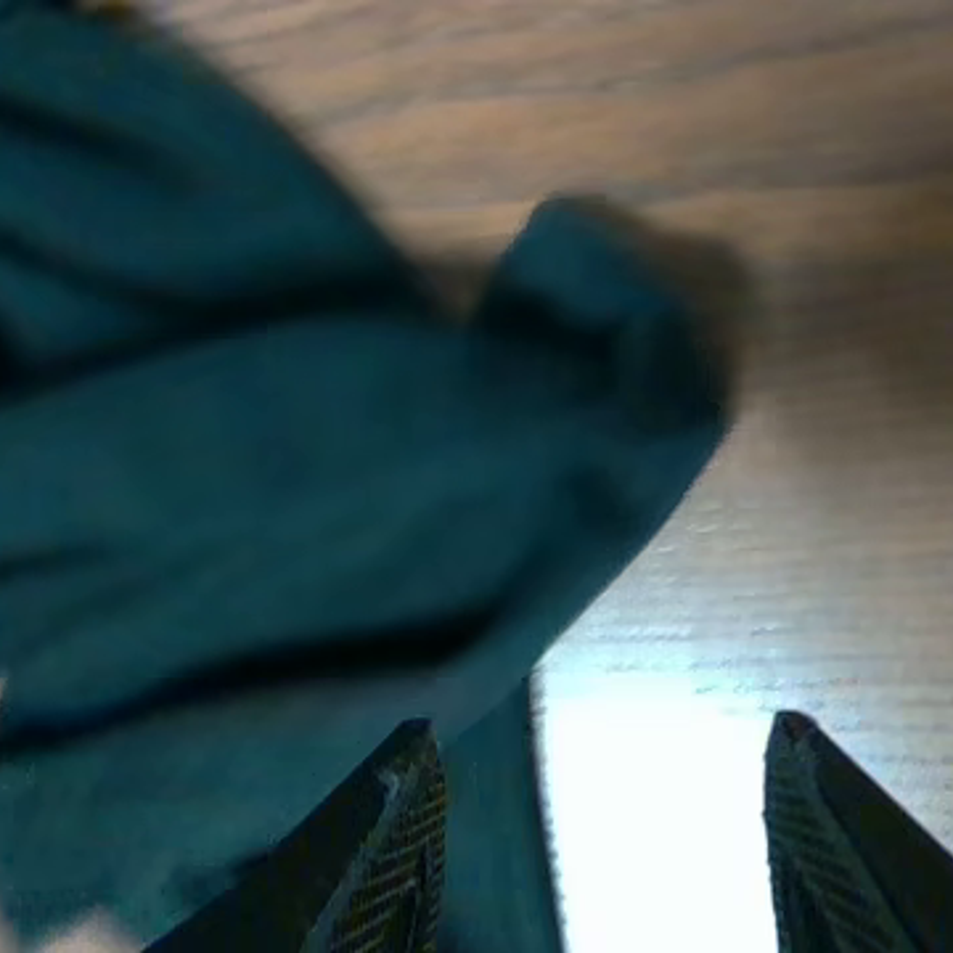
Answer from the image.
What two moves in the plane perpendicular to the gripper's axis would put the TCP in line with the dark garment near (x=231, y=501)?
You'd move 9.4 centimetres to the left and 2.6 centimetres down.
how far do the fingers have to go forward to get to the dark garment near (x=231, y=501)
Around 12.3 centimetres to go.
